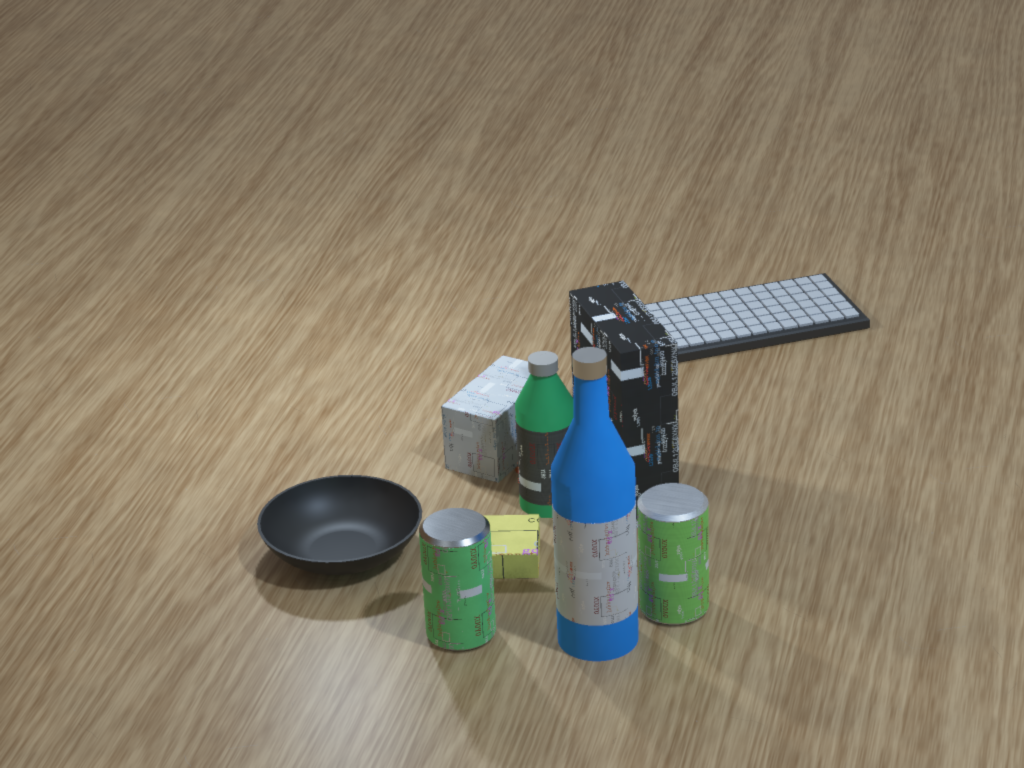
Is the breadth of the bottle at (594, 524) smaller than 0.035 metres? True or false? false
How much jaw opening does the box at (485, 422) require? 0.08 metres
Which lies at a shorter distance from the camera: the box at (485, 422) or the bottle at (594, 524)? the bottle
